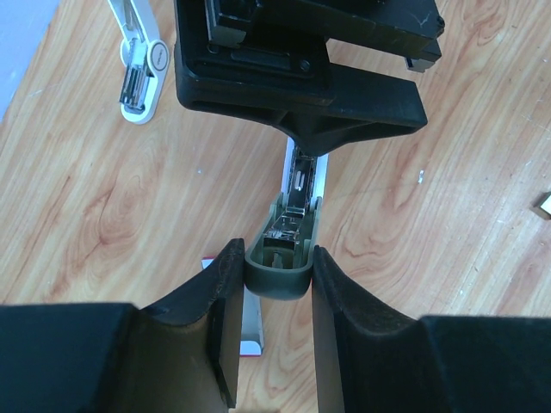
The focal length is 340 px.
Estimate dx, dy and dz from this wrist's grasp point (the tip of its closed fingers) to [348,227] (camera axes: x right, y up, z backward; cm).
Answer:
(4.8, 0.6, -8.8)

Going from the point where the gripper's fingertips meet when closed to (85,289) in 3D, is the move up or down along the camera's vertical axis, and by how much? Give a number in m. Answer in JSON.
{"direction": "down", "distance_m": 0.048}

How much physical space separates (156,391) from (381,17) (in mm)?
117

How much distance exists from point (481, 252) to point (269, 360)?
161 millimetres

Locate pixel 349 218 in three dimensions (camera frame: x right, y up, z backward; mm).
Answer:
(49, -6, -238)

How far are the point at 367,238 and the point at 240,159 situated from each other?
0.363 ft

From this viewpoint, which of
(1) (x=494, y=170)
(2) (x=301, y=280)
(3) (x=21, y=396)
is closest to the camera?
(3) (x=21, y=396)

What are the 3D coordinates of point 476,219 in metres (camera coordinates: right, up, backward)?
(0.129, -0.007, -0.220)

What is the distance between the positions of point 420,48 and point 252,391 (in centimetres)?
12.1

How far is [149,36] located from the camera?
0.25 metres

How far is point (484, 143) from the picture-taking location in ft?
0.73

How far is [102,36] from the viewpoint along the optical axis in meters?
0.29

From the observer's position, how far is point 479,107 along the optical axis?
225mm

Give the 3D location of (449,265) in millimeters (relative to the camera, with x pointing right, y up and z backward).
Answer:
(112, -37, -222)

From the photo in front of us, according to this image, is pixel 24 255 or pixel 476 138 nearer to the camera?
pixel 476 138

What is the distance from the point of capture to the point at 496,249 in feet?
0.71

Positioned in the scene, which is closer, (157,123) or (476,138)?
(476,138)

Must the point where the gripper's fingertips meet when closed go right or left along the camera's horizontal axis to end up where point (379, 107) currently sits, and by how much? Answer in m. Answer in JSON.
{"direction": "right", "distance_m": 0.039}

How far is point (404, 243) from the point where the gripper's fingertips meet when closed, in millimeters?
116

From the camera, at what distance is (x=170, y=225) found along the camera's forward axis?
266 millimetres

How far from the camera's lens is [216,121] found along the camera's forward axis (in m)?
0.27

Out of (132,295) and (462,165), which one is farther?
(132,295)

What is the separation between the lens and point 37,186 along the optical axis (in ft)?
0.97

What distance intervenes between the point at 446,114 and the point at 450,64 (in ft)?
0.12

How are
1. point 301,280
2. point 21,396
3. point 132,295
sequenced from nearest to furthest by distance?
1. point 21,396
2. point 301,280
3. point 132,295

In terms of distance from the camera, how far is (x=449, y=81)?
0.755 ft

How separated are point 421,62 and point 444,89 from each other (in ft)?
0.40
